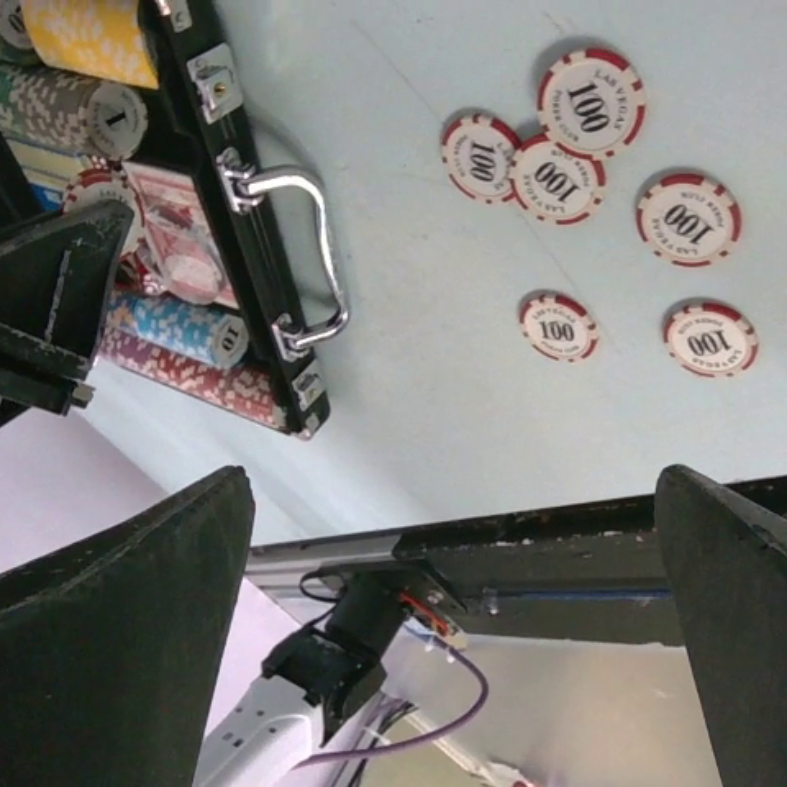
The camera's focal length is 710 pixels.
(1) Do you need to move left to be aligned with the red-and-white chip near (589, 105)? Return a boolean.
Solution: False
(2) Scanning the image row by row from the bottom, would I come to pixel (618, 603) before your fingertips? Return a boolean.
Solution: True.
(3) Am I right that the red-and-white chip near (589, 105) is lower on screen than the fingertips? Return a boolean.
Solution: False.
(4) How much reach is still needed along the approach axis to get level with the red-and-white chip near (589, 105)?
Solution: About 6.6 inches.
